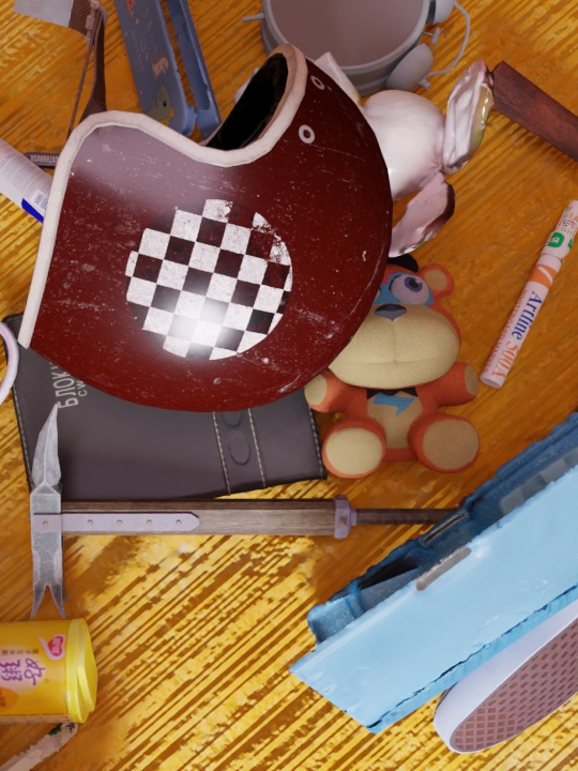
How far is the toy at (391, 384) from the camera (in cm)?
66.1
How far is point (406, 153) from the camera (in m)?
0.64
